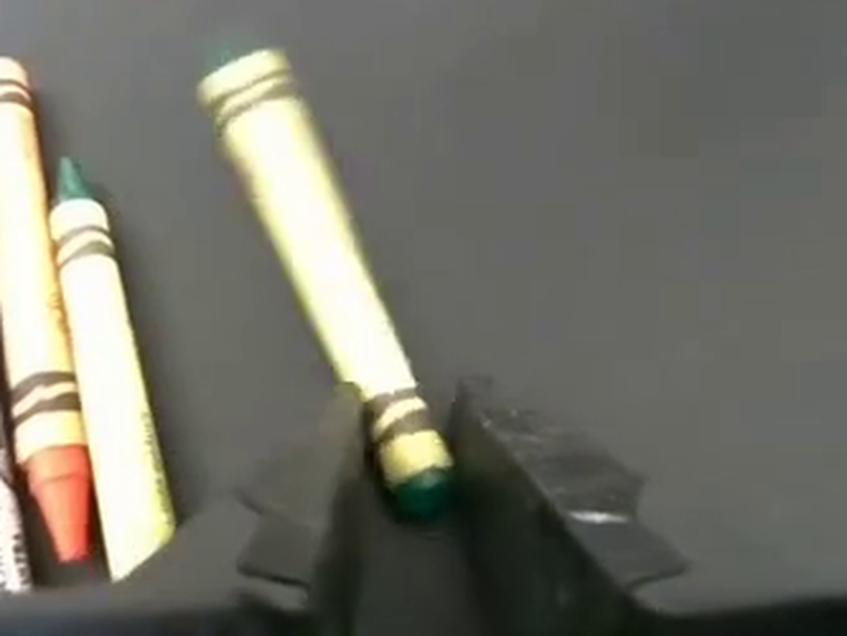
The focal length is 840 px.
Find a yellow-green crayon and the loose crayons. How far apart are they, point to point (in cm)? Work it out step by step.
Yellow-green crayon: at (314, 278), depth ≈ 12.3 cm
Loose crayons: at (41, 393), depth ≈ 11.4 cm
Offset in the image plane ≈ 4.0 cm
Depth offset = 12.3 - 11.4 = 0.9 cm
Straight-line distance = sqrt(offset in the image plane^2 + depth offset^2) = sqrt(4.0^2 + 0.9^2) = 4.1 cm
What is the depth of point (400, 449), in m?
0.106
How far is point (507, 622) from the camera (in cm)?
8.7
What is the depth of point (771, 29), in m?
0.141
